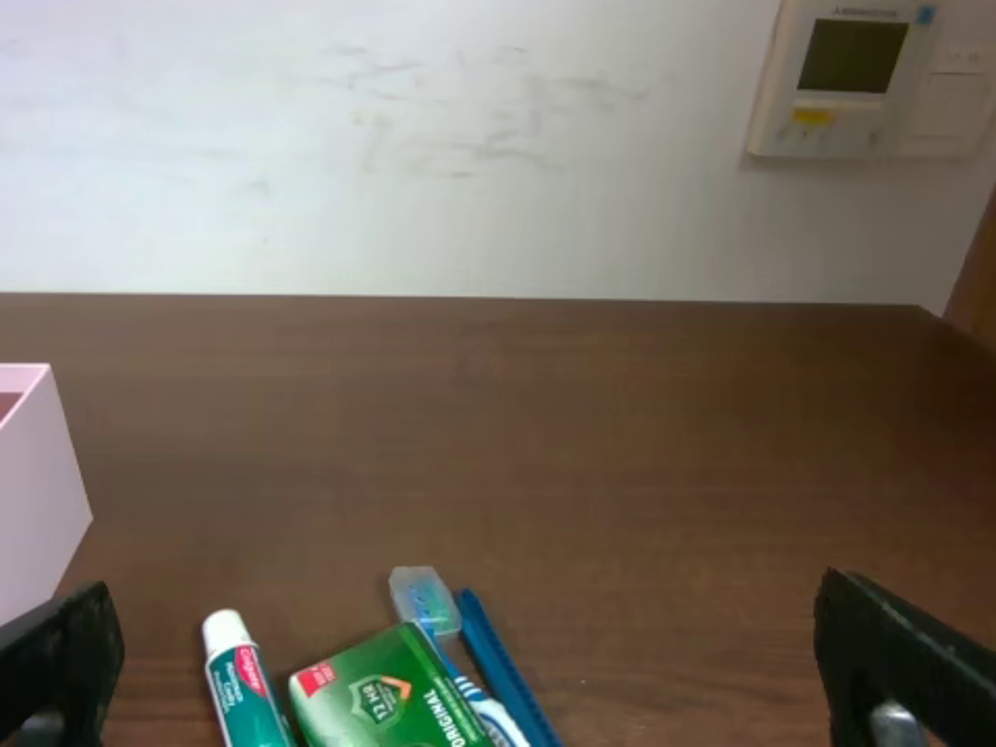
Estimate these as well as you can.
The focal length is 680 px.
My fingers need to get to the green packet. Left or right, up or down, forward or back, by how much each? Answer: Roughly 2.4 cm to the left, 13.3 cm down and 9.6 cm forward.
